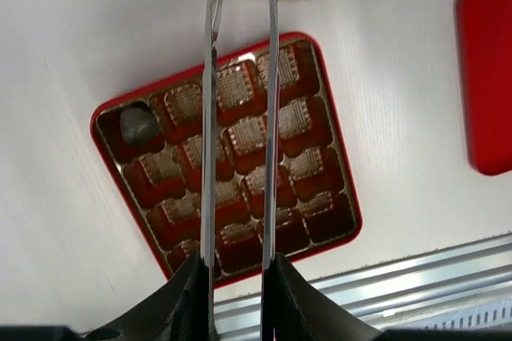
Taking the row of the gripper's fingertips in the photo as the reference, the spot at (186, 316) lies below it.
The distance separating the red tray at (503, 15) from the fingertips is 34.2 cm.
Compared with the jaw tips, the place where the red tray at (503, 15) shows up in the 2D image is higher.
